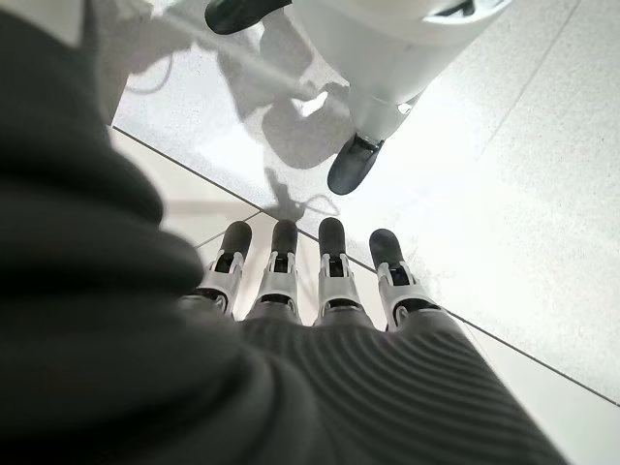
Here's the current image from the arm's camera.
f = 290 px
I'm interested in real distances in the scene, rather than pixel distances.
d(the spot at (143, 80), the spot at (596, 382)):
1121 millimetres
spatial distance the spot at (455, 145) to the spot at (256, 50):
420 millimetres
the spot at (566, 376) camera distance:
565 millimetres
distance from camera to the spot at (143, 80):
629 millimetres
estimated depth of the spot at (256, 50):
577 millimetres
